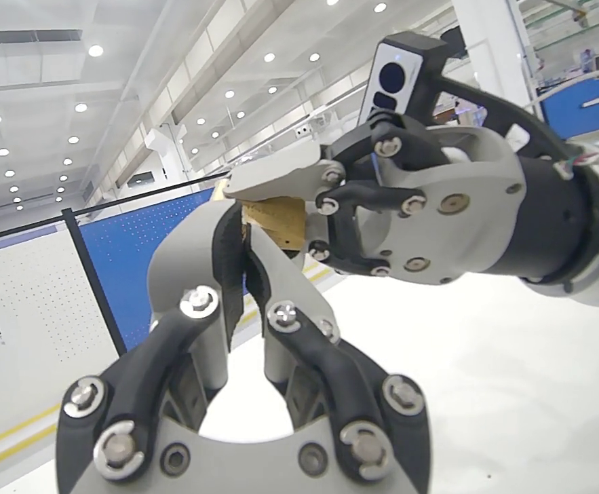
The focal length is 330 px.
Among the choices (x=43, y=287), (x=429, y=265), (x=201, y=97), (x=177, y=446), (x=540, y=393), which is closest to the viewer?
(x=177, y=446)

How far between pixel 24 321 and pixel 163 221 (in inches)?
36.20

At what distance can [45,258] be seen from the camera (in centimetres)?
157.9

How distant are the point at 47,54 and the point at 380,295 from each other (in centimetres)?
577.2

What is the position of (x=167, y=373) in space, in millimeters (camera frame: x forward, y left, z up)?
(78, 33, -32)

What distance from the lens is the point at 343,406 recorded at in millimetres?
75

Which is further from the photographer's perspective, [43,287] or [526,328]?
[43,287]

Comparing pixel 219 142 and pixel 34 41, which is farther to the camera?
pixel 219 142

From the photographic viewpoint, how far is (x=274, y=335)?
0.10 meters

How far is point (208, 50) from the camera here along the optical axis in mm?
4789

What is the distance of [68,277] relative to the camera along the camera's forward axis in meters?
1.65

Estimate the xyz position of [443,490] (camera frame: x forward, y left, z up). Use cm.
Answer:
(23.2, -9.8, -16.5)

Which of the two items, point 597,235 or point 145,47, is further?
point 145,47

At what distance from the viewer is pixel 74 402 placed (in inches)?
2.82

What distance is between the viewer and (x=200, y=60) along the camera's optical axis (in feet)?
16.14

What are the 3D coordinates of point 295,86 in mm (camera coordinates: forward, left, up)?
(6461, 70, 3260)

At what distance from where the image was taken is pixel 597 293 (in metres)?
0.19

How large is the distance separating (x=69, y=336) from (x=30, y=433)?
21.32 inches

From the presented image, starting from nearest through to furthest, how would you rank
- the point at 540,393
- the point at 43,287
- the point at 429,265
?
the point at 429,265 < the point at 540,393 < the point at 43,287

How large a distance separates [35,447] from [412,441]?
86.42 inches

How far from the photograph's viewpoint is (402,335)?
0.43 meters

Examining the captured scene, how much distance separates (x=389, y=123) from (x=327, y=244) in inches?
2.48

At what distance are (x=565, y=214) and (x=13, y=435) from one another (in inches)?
94.82
